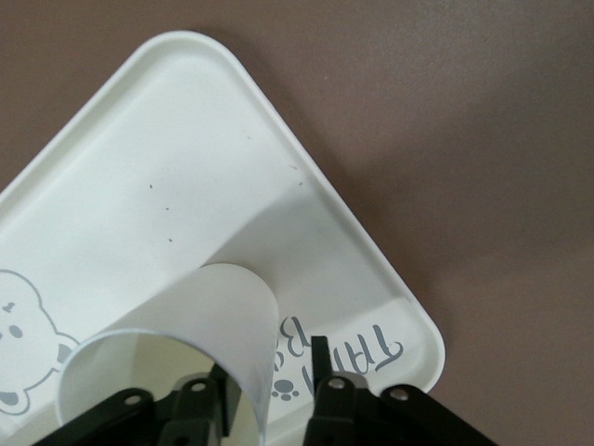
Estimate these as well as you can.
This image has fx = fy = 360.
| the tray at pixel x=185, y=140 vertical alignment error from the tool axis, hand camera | 10 centimeters up |
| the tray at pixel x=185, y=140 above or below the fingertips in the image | above |
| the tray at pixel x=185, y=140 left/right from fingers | 5 centimeters to the left |
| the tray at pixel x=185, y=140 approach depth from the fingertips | 3 centimeters |
